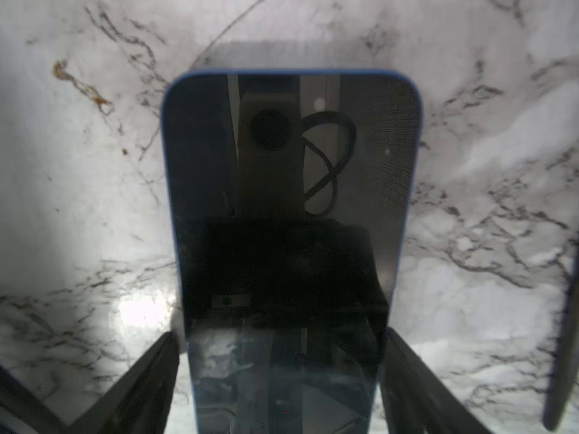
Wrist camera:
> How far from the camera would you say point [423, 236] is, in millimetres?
90
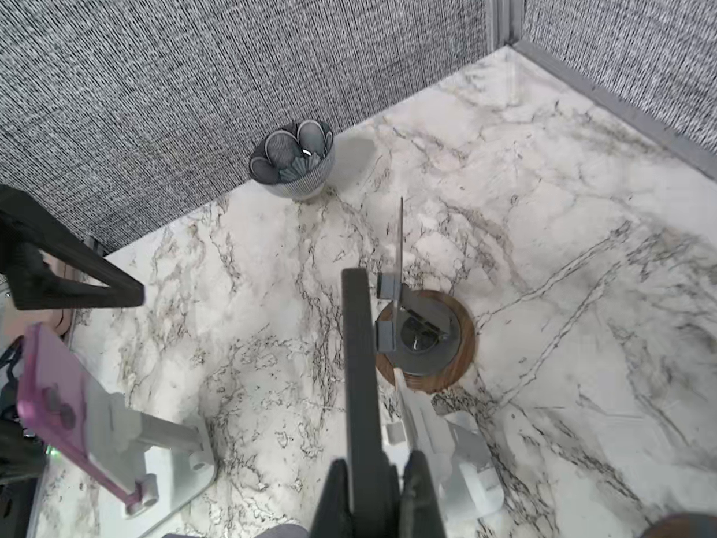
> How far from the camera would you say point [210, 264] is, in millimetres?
500
